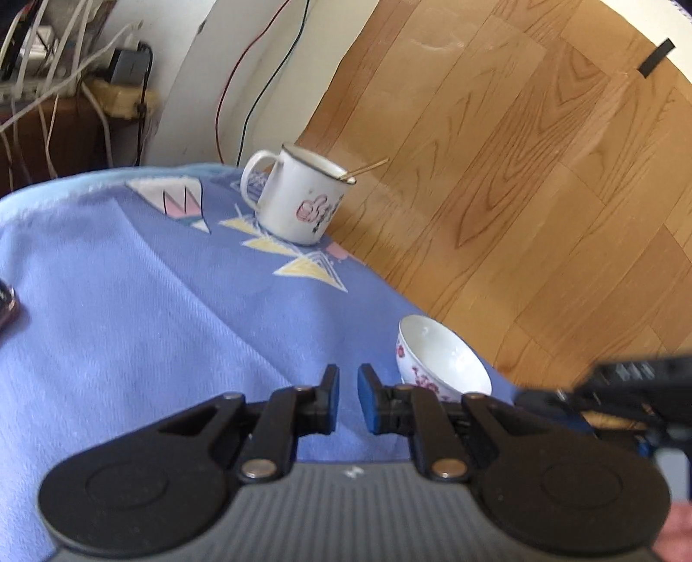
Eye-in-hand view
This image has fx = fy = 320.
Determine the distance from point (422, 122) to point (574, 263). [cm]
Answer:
27.6 centimetres
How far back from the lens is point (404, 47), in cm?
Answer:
33.5 centimetres
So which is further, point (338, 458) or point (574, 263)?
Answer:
point (574, 263)
